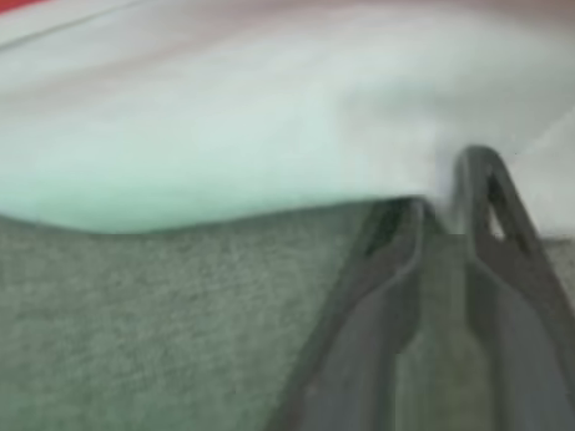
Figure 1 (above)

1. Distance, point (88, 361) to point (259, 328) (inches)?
0.8 in
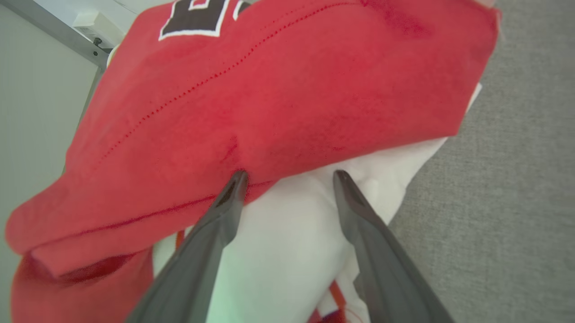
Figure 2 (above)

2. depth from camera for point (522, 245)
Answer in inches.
3.1 in
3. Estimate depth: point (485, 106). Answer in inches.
3.9 in
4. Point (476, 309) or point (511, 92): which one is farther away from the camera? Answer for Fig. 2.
point (511, 92)
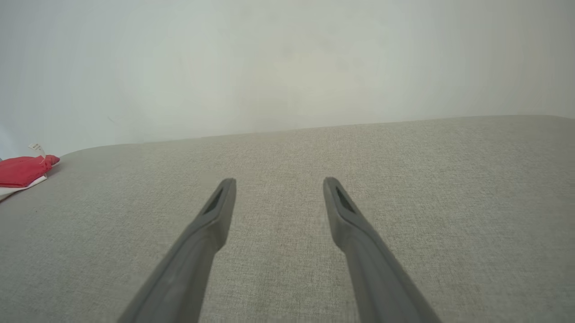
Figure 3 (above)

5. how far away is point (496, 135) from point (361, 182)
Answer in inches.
7.5 in
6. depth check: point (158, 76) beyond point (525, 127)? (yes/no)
yes
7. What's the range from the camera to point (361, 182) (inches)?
8.5 in
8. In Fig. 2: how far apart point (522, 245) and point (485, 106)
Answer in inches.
2.4 in
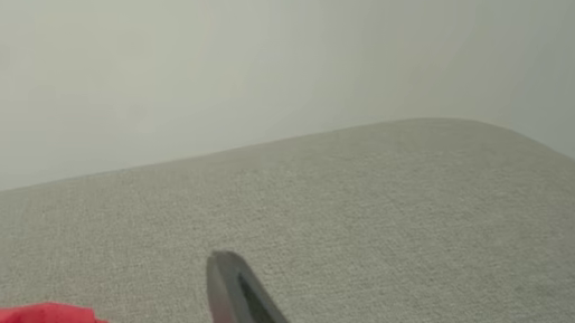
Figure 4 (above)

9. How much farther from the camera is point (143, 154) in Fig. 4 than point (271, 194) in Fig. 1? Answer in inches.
18.7 in
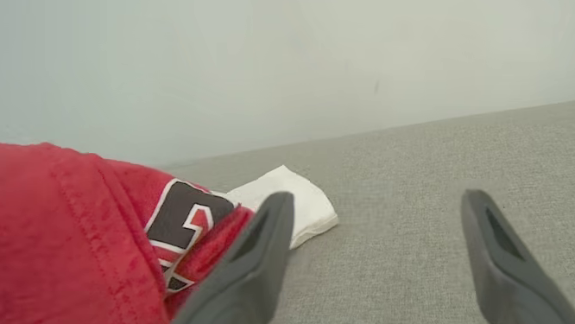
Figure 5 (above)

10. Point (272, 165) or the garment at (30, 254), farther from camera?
point (272, 165)
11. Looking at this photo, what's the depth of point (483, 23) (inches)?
18.5 in
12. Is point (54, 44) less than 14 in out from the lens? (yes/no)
no
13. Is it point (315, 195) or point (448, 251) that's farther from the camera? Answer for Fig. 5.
point (315, 195)
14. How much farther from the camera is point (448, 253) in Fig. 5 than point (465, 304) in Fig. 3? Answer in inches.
4.3 in
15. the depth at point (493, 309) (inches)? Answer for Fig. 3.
4.6 in
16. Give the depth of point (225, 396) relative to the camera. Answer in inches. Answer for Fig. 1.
3.4 in
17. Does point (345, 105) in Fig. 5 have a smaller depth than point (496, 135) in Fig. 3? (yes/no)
no
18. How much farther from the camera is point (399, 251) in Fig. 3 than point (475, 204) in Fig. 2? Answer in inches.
2.6 in
